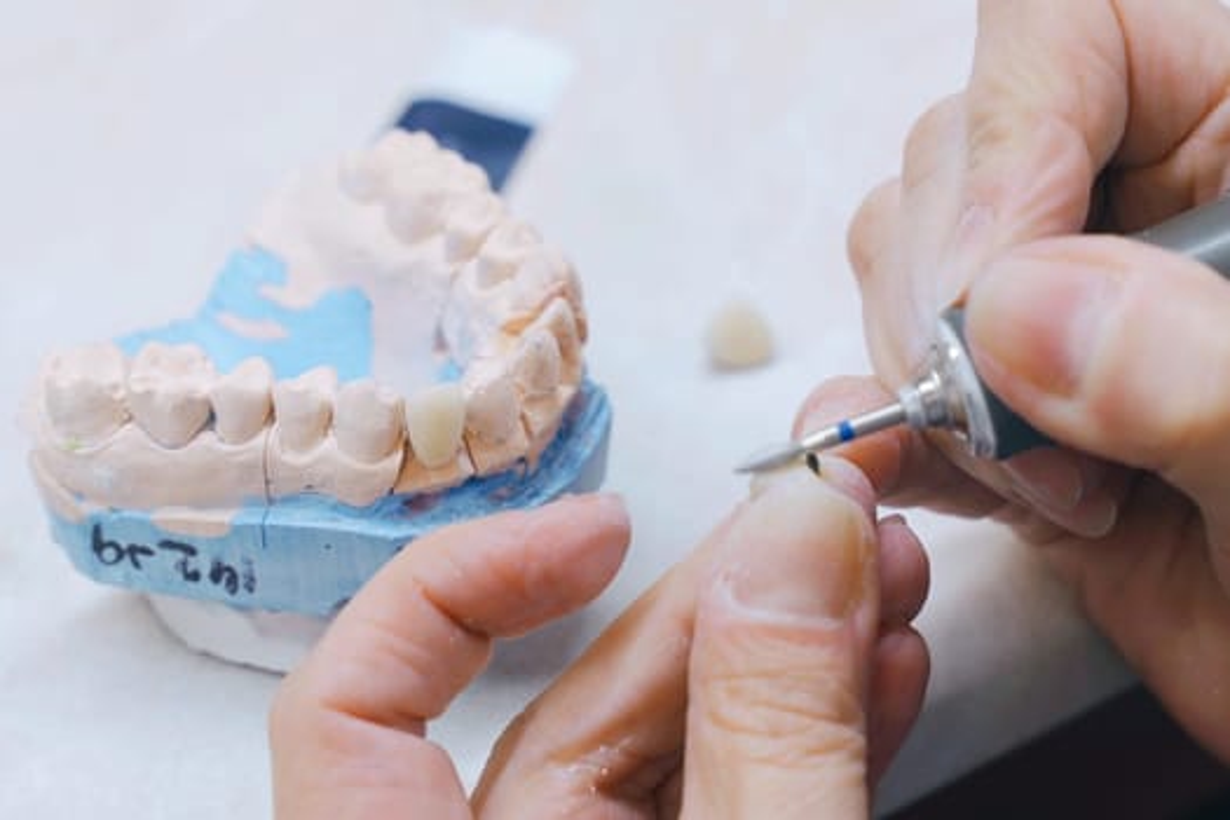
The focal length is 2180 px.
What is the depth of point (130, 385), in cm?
19.7
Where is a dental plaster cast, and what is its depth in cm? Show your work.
Position in the image: (324, 399)
Endpoints: (66, 549), (568, 263)
Span in the image = √((568 - 66)² + (549 - 263)²) = 578 px
Real span ≈ 5.3 cm
Distance from the camera = focal length · real span / span in the image = 2180 · 5.3 / 578 = 20.0 cm
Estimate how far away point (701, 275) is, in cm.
26.0
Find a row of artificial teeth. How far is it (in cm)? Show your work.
Position in the image: (305, 399)
Endpoints: (43, 404), (577, 380)
Span in the image = √((577 - 43)² + (404 - 380)²) = 535 px
Real span ≈ 4.8 cm
Distance from the camera = focal length · real span / span in the image = 2180 · 4.8 / 535 = 19.6 cm
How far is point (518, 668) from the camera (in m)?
0.210
